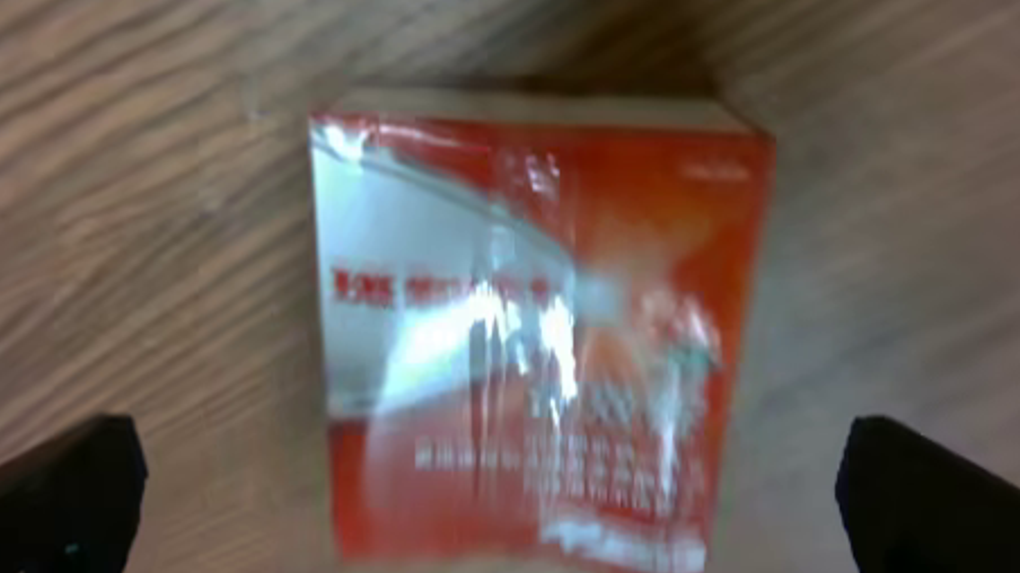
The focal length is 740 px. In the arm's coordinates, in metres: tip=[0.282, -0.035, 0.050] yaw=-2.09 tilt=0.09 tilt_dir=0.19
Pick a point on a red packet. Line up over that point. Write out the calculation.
Red packet: at (540, 222)
Spot straight below the gripper: (490, 340)
Offset right in the image ≈ 0.007 m
Offset up in the image ≈ 0.021 m
Image right, in the arm's axes = (cos(yaw), sin(yaw)) = (cos(-2.09), sin(-2.09)) = (-0.496, -0.868)
Image up, in the arm's axes = (-sin(yaw), cos(yaw)) = (0.868, -0.496)
Move = offset right × image right + offset up × image up = 0.007 × (-0.496, -0.868) + 0.021 × (0.868, -0.496) = (0.015, -0.016) m
New position = tip + move = (0.282, -0.035) + (0.015, -0.016) = (0.297, -0.051) m
Length of the move = √(0.015² + (-0.016)²) = 0.022 m
Lined up already (within 0.02 m)? 0.022 ≥ 0.02, so no
